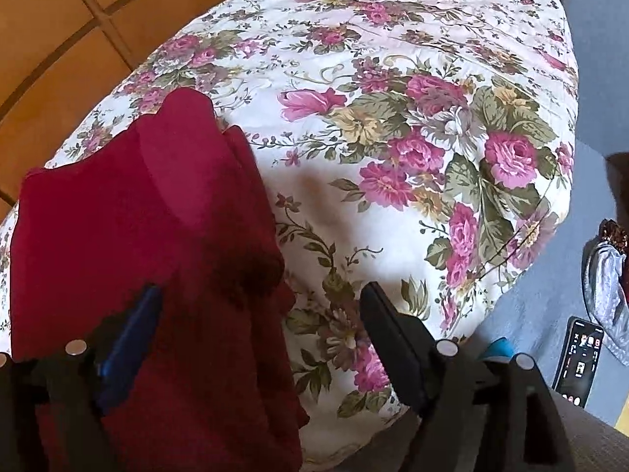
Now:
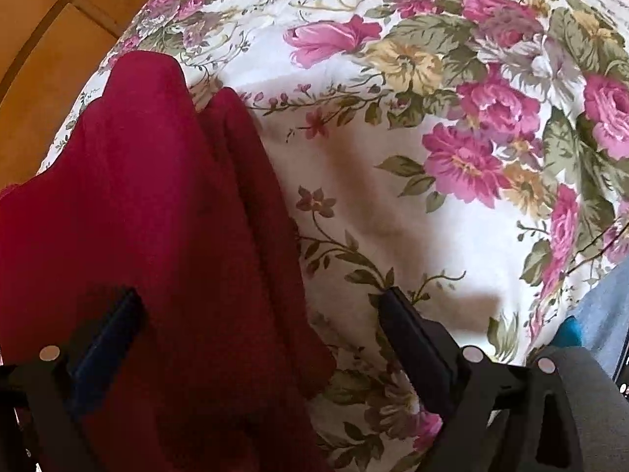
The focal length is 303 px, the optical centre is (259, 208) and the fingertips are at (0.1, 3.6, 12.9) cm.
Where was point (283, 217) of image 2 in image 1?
[266, 209]
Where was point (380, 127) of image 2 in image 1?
[334, 162]
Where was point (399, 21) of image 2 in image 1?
[359, 95]
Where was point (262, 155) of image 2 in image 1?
[257, 173]
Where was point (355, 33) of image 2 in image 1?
[328, 101]
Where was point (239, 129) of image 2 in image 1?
[242, 154]
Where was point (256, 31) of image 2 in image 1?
[257, 89]
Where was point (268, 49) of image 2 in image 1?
[265, 104]
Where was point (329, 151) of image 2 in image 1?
[299, 174]
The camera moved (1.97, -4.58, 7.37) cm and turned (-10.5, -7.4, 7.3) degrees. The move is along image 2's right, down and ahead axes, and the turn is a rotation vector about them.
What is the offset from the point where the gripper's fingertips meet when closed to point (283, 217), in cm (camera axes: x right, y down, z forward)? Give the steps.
In image 1: (266, 209)
Lens distortion: small
With the camera's turn undone = (266, 209) rotated by (10.5, 7.4, -7.3) degrees = (302, 149)
Disparity in y = 149 − 217 = -68 px
Pixels from centre = 149 − 208 = -59 px
Depth = (focal length × move down − pixels from centre × move ahead) ÷ disparity = (303 × (-4.58) − (-59) × 7.37) ÷ (-68) = (-1387.74 − (-434.83)) ÷ (-68) = -952.91 ÷ (-68) = 14.0 cm
Right of the camera = (x − centre x) × depth ÷ focal length = (283 − 259) × 14.0 ÷ 303 = 1.1 cm
Down from the camera = (y − centre y) × depth ÷ focal length = (217 − 208) × 14.0 ÷ 303 = 0.4 cm
From the fingertips = (right, down, depth) − fingertips = (1.1, 0.4, 14.0) − (0.1, 3.6, 12.9) = (1.0, -3.2, 1.1) cm
Would closing now pinch that exact spot? no
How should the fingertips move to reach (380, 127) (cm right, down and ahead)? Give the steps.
In image 1: (334, 162)
Lens distortion: too large to triangulate
Depth by eye ≈ 13.7 cm
Right of the camera ≈ 6.0 cm
Down from the camera ≈ -4.0 cm
From the fingertips = (right, down, depth) − fingertips = (6.0, -4.0, 13.7) − (0.1, 3.6, 12.9) = (5.9, -7.6, 0.8) cm
Would closing now pinch that exact spot? no
